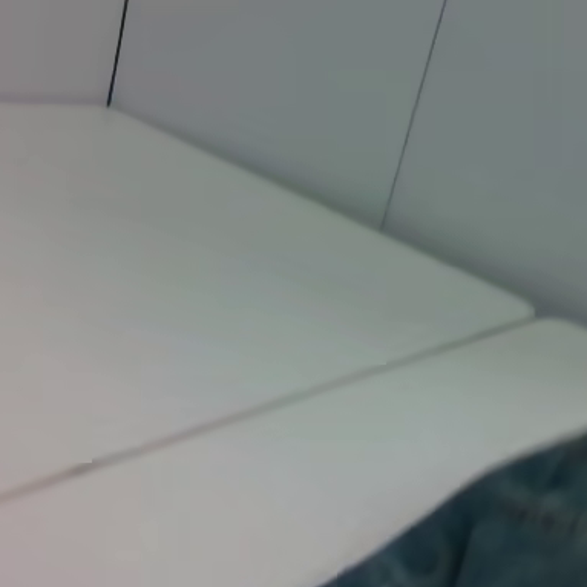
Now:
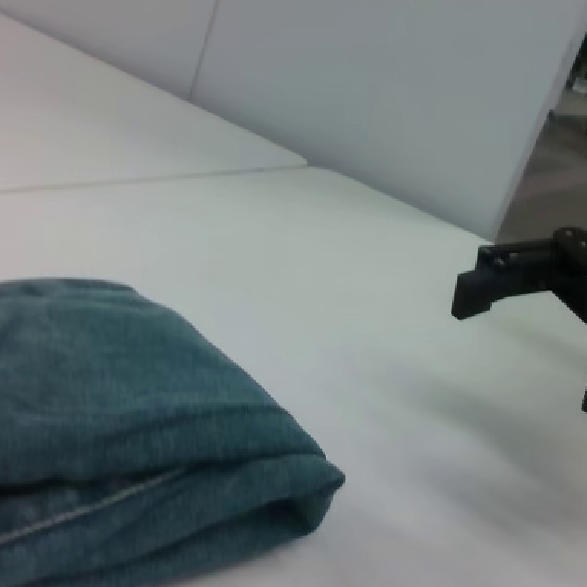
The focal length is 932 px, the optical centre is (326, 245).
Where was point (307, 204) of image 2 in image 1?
[549, 395]
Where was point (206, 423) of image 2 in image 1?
out of view
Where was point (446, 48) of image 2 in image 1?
out of view
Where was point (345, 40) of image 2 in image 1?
[580, 156]
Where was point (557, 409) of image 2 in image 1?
out of view
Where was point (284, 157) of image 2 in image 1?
[505, 307]
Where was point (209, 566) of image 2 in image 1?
out of view
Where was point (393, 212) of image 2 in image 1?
out of view
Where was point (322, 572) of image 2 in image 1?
out of view
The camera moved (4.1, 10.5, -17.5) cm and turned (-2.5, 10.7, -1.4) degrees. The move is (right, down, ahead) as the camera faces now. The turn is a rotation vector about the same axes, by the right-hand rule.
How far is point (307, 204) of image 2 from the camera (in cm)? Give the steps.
In image 1: (549, 395)
Lens distortion: small
Without the rotation = (549, 395) rotated by (2.5, -10.7, 1.4) degrees = (367, 353)
Shift in y = 353 − 204 = 149 px
Pixels from centre = 353 − 245 = 108 px
Depth = (focal length × move down − pixels from centre × move ahead) ÷ shift = (932 × 10.5 − 108 × (-17.5)) ÷ 149 = (9786 − (-1890)) ÷ 149 = 11676 ÷ 149 = 78.4 cm
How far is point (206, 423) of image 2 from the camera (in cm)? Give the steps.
In image 1: out of view, so can't triangulate
Estimated depth ≈ 33.1 cm
